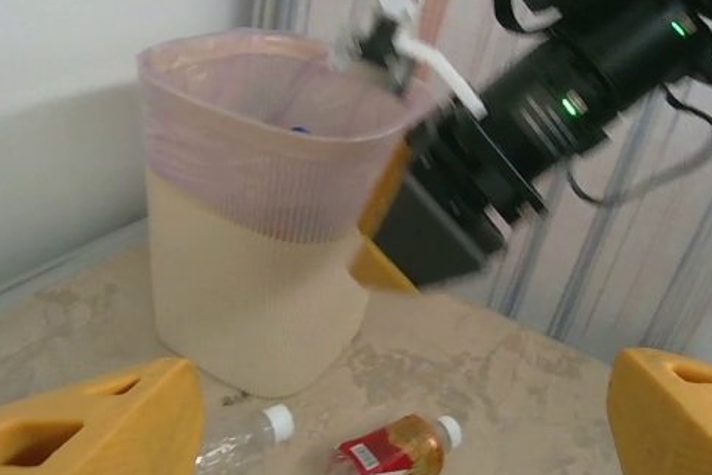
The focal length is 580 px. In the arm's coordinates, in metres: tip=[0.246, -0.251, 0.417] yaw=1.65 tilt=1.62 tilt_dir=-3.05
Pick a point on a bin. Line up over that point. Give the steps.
Bin: at (270, 244)
Where the gripper would land: below the picture
Gap right in the picture ≈ -0.071 m
Gap up in the picture ≈ 0.343 m
Picture right, in the arm's axes = (cos(yaw), sin(yaw)) = (cos(1.65), sin(1.65)) = (-0.079, 0.997)
Picture up, in the arm's axes = (-sin(yaw), cos(yaw)) = (-0.997, -0.079)
Move = gap right × picture right + gap up × picture up = -0.071 × (-0.079, 0.997) + 0.343 × (-0.997, -0.079) = (-0.336, -0.098) m
Goal = tip + move = (0.246, -0.251) + (-0.336, -0.098) = (-0.090, -0.349) m
Length of the move = √((-0.336)² + (-0.098)²) = 0.350 m
Lined up already (within 0.02 m)? 0.350 ≥ 0.02, so no
